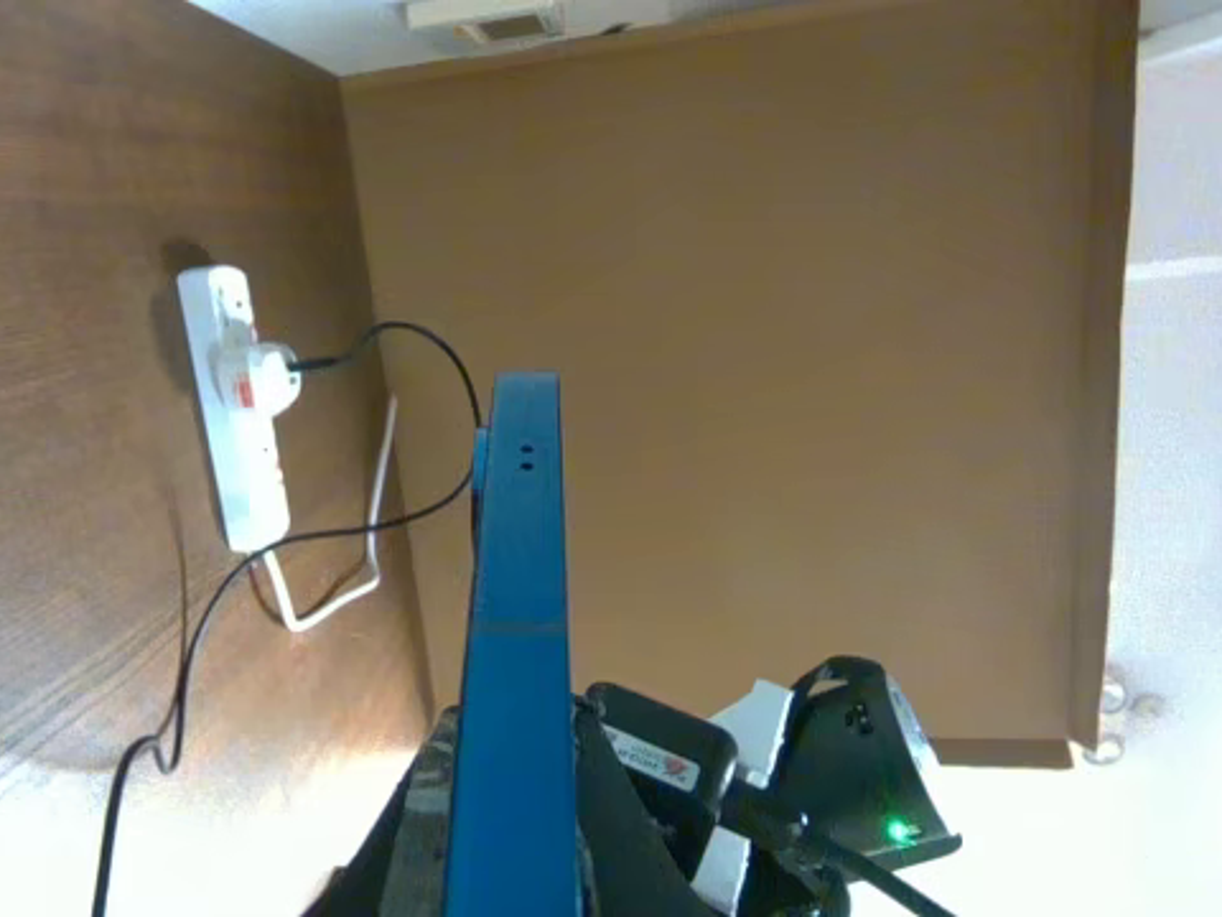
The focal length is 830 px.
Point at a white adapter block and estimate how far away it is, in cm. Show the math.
Pixel: (248, 385)
Edges: (225, 265), (277, 538)
Size in the image = √((277 − 225)² + (538 − 265)²) = 278 px
Actual size ≈ 20.4 cm
Depth = focal length × actual size / size in the image = 830 × 20.4 / 278 = 60.9 cm
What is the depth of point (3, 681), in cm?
39.2
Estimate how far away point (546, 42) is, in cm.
83.2
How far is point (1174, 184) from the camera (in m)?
1.750
